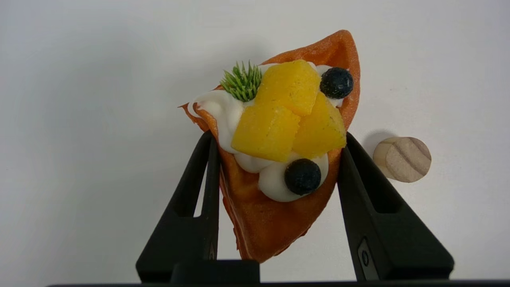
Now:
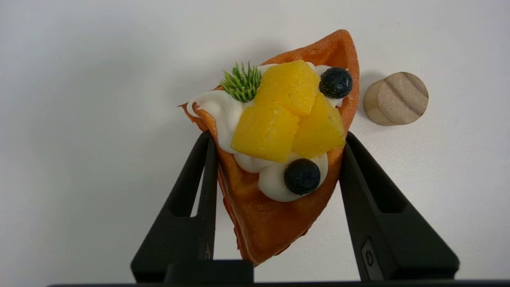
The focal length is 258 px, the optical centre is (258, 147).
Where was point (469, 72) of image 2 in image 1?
[468, 133]
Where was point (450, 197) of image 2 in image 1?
[449, 243]
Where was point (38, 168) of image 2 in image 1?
[85, 206]
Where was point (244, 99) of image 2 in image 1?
moved
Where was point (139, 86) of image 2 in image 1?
[176, 136]
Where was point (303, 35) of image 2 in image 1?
hidden
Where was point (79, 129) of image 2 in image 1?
[122, 172]
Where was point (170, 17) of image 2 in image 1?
[205, 77]
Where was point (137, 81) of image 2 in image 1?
[174, 132]
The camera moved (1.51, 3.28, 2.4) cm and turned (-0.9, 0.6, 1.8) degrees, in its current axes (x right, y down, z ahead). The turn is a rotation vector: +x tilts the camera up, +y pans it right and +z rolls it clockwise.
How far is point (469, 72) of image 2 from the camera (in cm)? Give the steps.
In image 1: (468, 133)
Lens distortion: small
With the camera's turn undone = (468, 133) rotated by (0.9, -0.6, -1.8) degrees = (463, 123)
Shift in y = 123 - 72 = 51 px
Pixels from centre = 123 - 147 = -24 px
Depth = (focal length * move down - pixels from centre * move ahead) / shift = (258 * 3.28 - (-24) * 2.4) / 51 = (846.24 - (-57.6)) / 51 = 903.84 / 51 = 17.7 cm
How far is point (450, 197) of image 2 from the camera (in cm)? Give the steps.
In image 1: (449, 243)
Lens distortion: small
With the camera's turn undone = (449, 243) rotated by (0.9, -0.6, -1.8) degrees = (447, 232)
Shift in y = 232 - 197 = 35 px
Pixels from centre = 232 - 147 = 85 px
Depth = (focal length * move down - pixels from centre * move ahead) / shift = (258 * 3.28 - 85 * 2.4) / 35 = (846.24 - 204) / 35 = 642.24 / 35 = 18.3 cm
